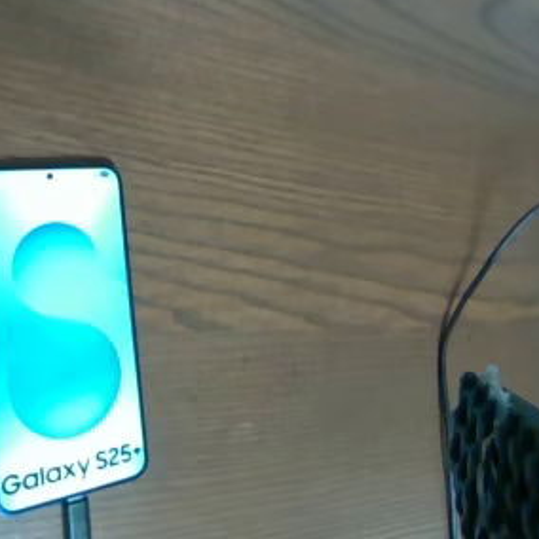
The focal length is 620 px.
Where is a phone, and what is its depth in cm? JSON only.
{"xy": [48, 205], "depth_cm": 29.9}
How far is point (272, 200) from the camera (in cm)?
38.0
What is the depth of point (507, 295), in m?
0.490
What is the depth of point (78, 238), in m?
0.305
